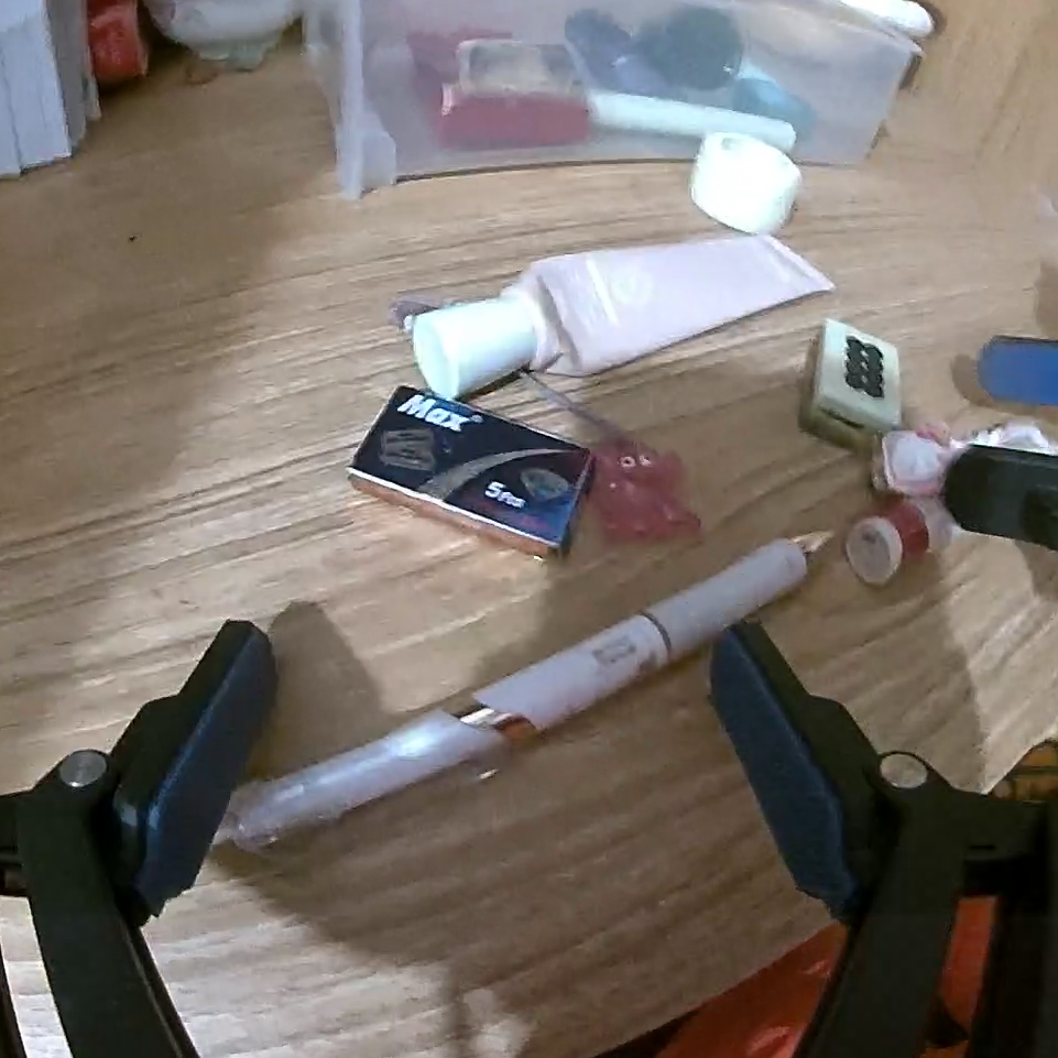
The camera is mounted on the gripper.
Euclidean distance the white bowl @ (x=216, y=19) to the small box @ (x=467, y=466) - 287 mm
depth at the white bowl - 267 mm
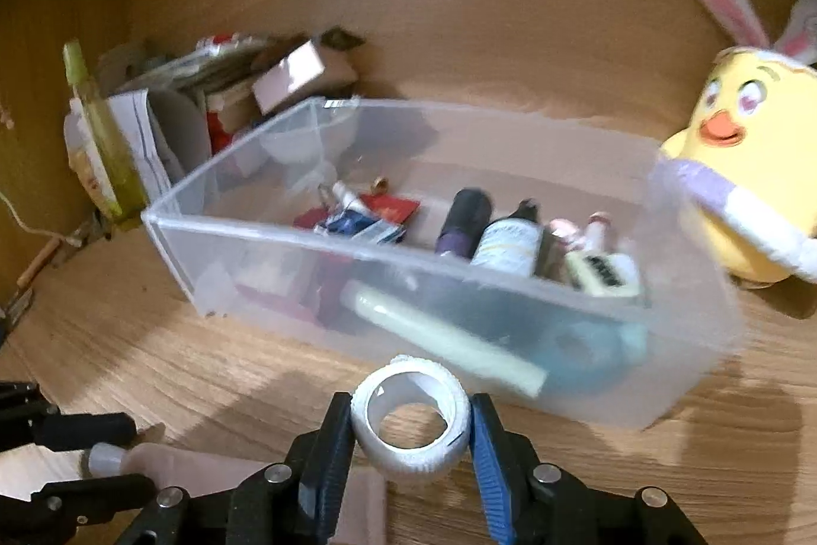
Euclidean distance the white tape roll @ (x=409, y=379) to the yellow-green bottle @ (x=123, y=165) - 357 mm
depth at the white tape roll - 123 mm
